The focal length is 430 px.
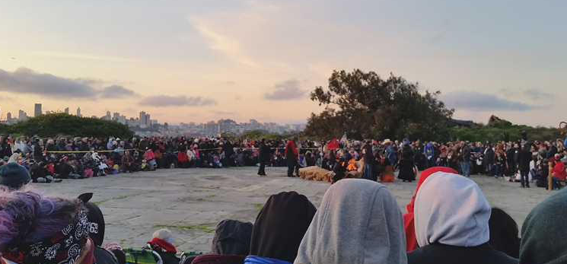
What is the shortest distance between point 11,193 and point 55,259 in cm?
32

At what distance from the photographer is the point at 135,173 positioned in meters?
18.4

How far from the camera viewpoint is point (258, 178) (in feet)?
54.0

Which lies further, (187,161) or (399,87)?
(399,87)

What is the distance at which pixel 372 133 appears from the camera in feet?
107

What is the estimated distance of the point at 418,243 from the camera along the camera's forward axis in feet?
7.30

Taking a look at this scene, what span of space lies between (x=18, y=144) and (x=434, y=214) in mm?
18542

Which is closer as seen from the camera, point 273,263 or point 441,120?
point 273,263

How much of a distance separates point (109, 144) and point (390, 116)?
65.5 ft

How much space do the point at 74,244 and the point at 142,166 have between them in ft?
60.5

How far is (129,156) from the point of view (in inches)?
732

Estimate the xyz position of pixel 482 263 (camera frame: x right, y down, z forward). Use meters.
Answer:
(0.90, 0.60, 1.97)

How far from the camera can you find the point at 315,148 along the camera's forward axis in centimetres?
2712

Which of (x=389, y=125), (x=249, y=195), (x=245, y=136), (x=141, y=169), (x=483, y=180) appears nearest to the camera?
(x=249, y=195)

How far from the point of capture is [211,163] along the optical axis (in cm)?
2200

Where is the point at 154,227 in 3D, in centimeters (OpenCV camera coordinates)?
(-225, 166, 763)

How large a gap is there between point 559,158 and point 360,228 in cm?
1551

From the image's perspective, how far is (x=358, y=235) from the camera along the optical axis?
1529mm

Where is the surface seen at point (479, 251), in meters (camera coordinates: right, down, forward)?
(0.91, 0.55, 2.00)

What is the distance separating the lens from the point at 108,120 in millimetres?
42664

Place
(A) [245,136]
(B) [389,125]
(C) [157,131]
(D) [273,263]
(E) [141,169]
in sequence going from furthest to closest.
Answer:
(C) [157,131]
(A) [245,136]
(B) [389,125]
(E) [141,169]
(D) [273,263]

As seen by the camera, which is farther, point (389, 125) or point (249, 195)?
point (389, 125)

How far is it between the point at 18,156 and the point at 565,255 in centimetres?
1517
